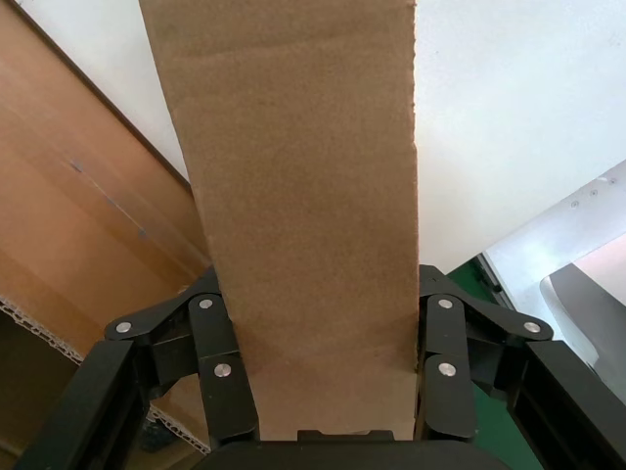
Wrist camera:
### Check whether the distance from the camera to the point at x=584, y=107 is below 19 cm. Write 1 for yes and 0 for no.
0

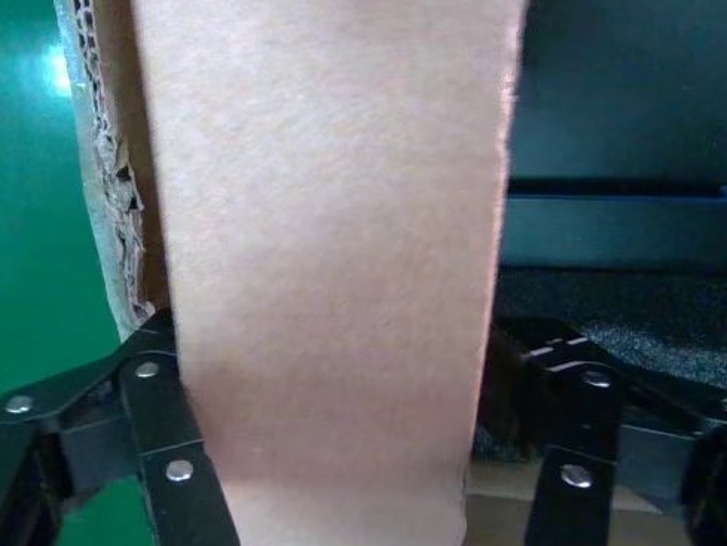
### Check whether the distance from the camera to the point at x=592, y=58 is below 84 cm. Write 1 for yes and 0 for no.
1

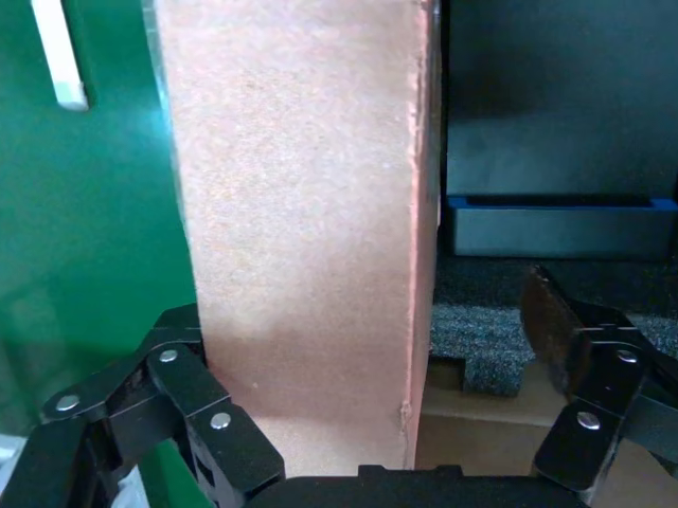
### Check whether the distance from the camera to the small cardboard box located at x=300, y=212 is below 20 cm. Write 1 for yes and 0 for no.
1

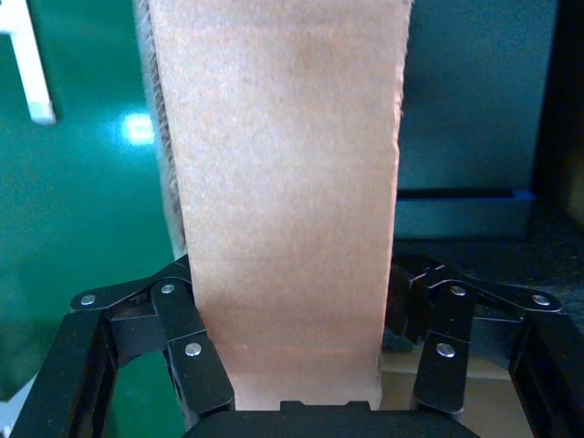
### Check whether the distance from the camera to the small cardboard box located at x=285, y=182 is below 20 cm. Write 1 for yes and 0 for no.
1

